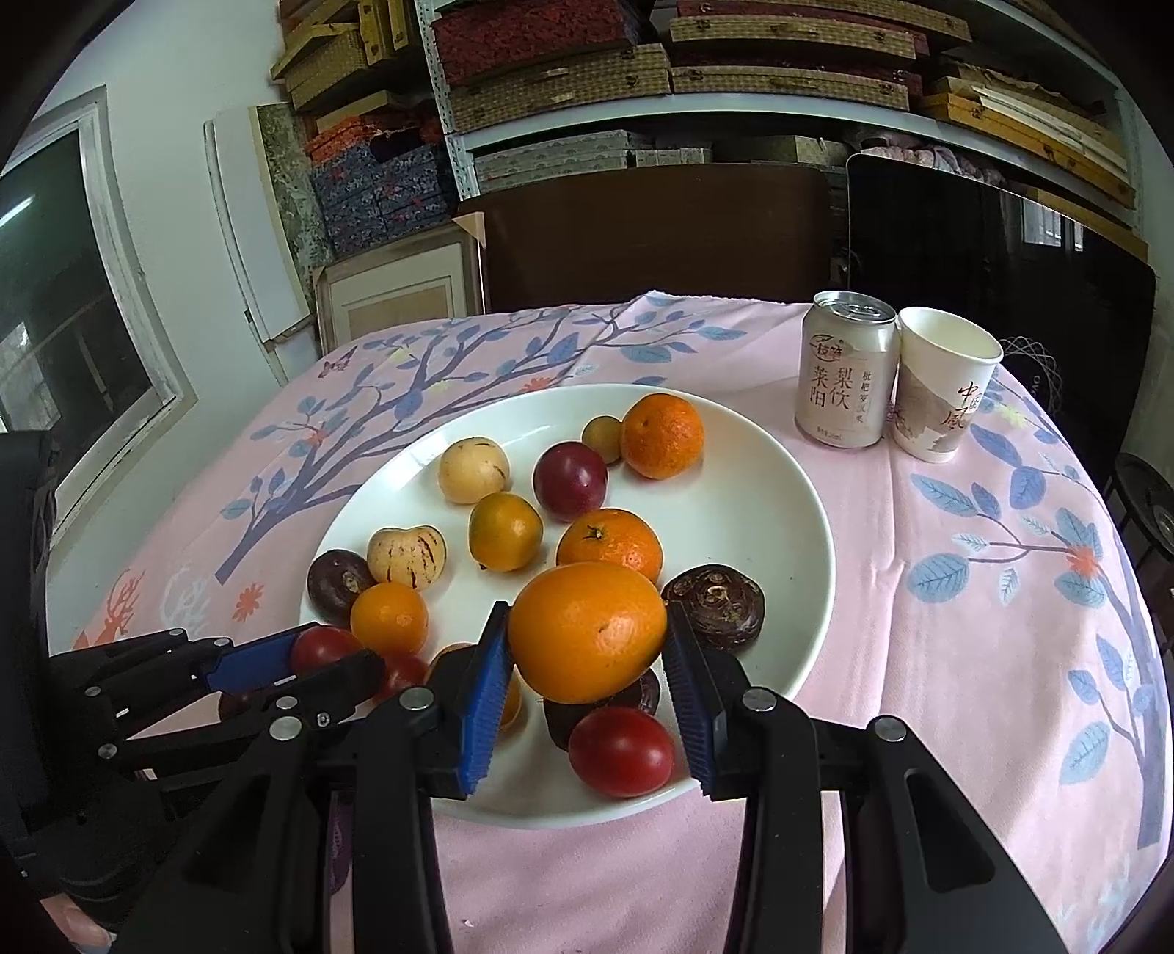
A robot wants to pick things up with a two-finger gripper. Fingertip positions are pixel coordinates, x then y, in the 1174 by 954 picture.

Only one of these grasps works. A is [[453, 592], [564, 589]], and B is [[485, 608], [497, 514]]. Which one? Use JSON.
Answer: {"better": "B", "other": "slips"}

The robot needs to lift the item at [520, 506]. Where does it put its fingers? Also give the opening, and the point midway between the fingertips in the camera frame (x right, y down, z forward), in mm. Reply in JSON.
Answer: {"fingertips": [[465, 550], [569, 545]], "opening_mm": 56, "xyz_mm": [-38, 24, 226]}

